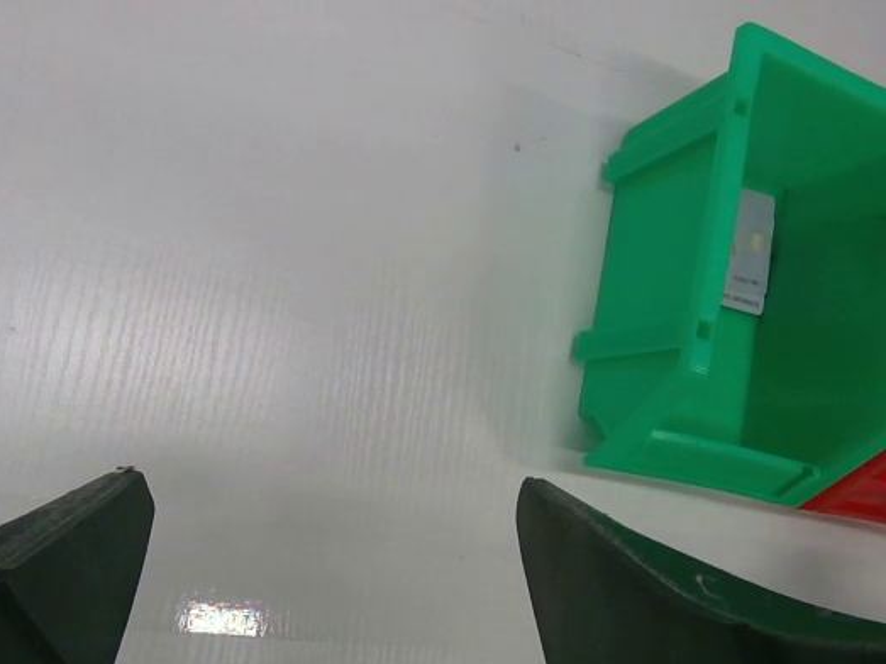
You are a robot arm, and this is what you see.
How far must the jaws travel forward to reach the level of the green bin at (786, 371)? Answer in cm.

13.9 cm

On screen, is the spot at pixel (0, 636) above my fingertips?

no

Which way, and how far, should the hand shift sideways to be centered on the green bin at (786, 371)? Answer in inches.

right by 8.5 in

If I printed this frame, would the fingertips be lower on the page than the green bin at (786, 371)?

yes

